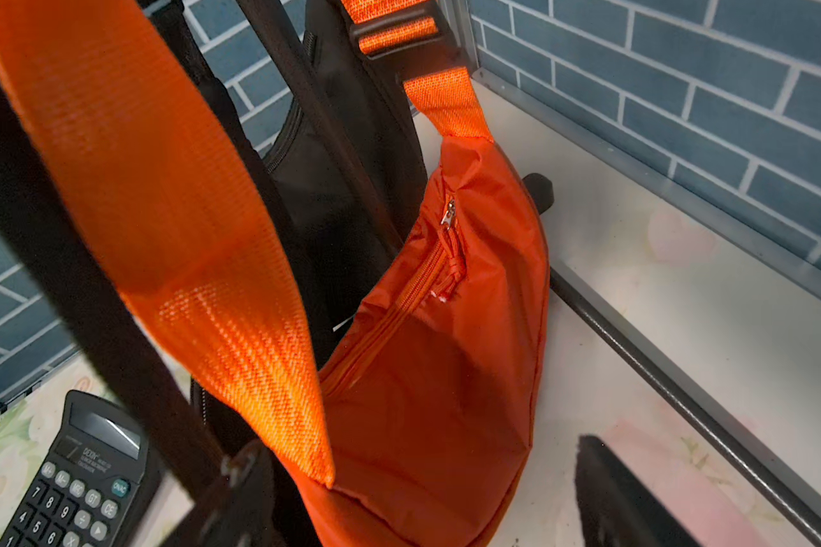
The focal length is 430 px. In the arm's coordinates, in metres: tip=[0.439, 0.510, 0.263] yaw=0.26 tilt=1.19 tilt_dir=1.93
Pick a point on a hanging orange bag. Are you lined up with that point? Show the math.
Hanging orange bag: pixel (442, 345)
Going straight down, the gripper lands at: (491, 543)
Error right in the picture: about -0.022 m
Error up in the picture: about 0.104 m
Picture right, in the arm's axes = (cos(yaw), sin(yaw)) = (cos(0.26), sin(0.26)) = (0.966, 0.257)
Picture up, in the arm's axes = (-sin(yaw), cos(yaw)) = (-0.257, 0.966)
Move = error right * picture right + error up * picture up = -0.022 * (0.966, 0.257) + 0.104 * (-0.257, 0.966) = (-0.048, 0.095) m
New position = tip + move = (0.439, 0.510) + (-0.048, 0.095) = (0.391, 0.605) m
Distance to move = sqrt((-0.048)^2 + 0.095^2) = 0.106 m
Lined up (within 0.02 m)? 0.106 >= 0.02, so no
